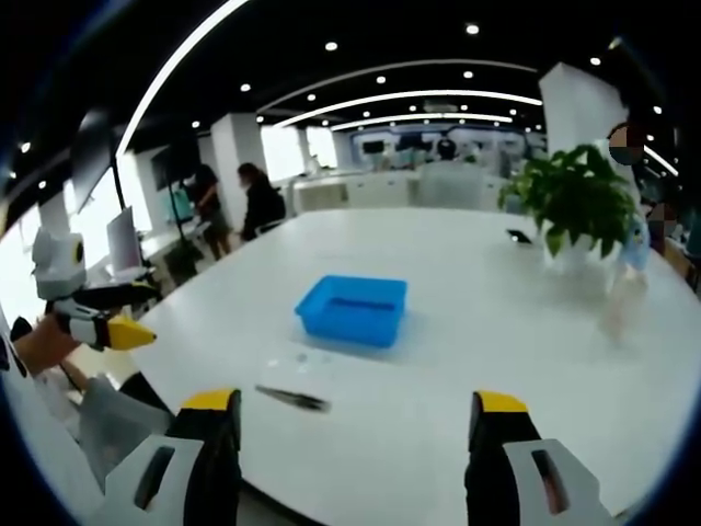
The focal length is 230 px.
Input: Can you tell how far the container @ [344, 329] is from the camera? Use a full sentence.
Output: The distance between the lens and the container @ [344, 329] is 37.1 centimetres.
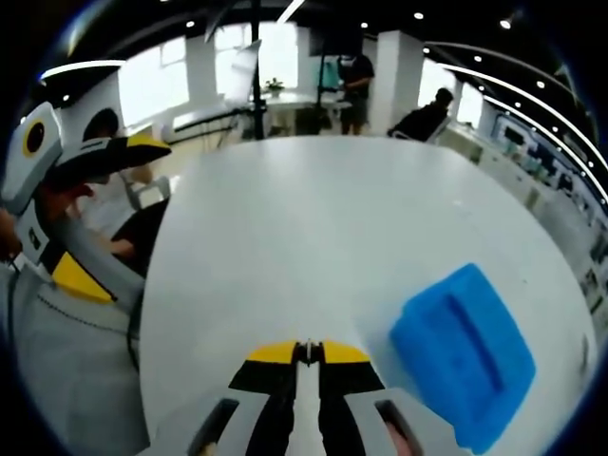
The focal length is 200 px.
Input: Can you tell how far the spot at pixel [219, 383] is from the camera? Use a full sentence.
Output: The distance between the lens and the spot at pixel [219, 383] is 13.6 centimetres.
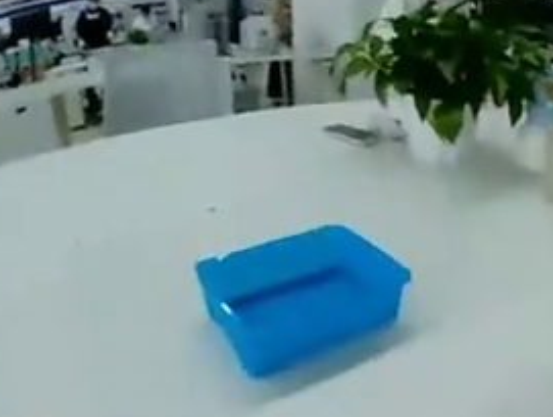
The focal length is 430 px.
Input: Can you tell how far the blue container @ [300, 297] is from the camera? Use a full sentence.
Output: The distance between the lens and the blue container @ [300, 297] is 43.5 centimetres.
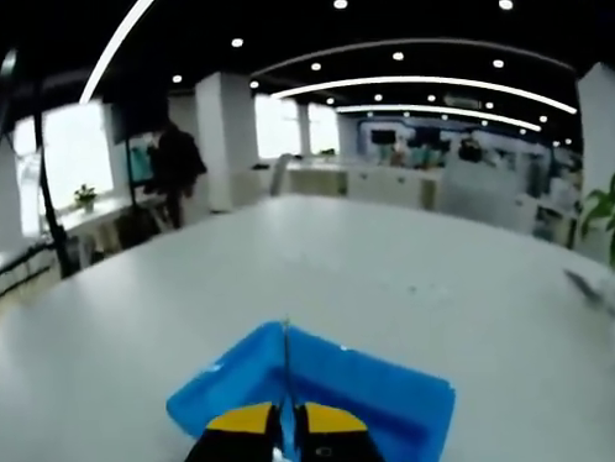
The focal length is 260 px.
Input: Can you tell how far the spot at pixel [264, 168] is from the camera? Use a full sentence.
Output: The distance between the lens and the spot at pixel [264, 168] is 380.2 centimetres.
